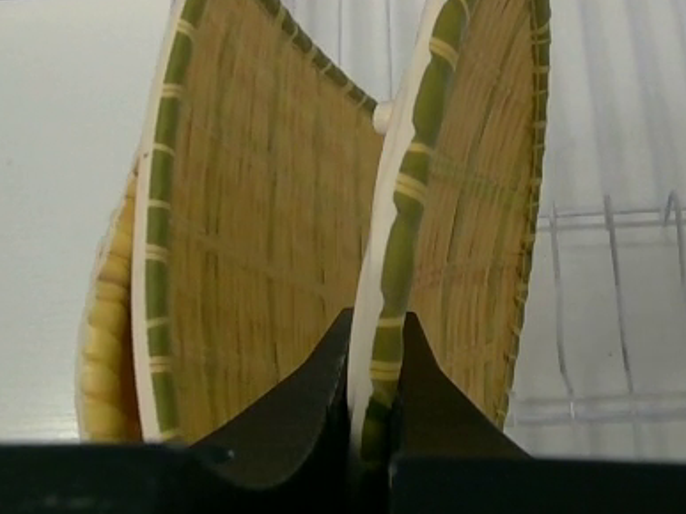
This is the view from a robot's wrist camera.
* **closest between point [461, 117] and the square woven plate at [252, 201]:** point [461, 117]
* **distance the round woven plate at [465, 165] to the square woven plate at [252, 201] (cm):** 8.9
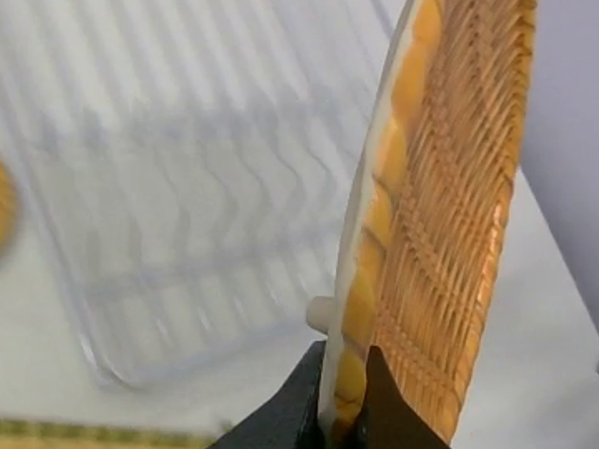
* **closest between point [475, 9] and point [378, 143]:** point [378, 143]
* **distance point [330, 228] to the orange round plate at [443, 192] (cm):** 38.7
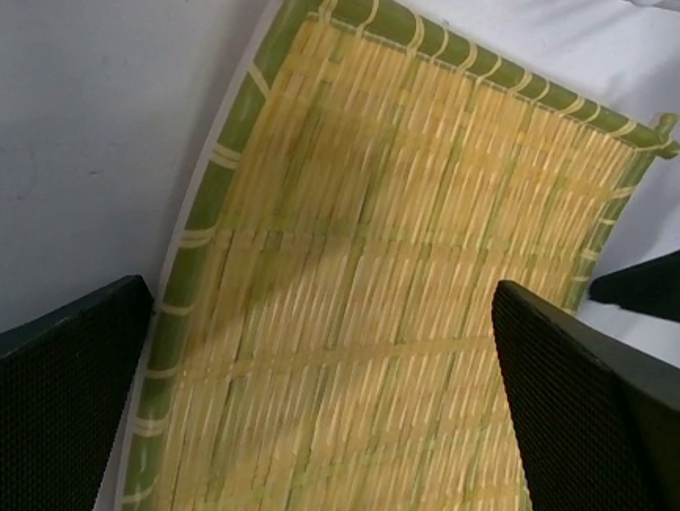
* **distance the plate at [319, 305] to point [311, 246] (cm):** 2.0
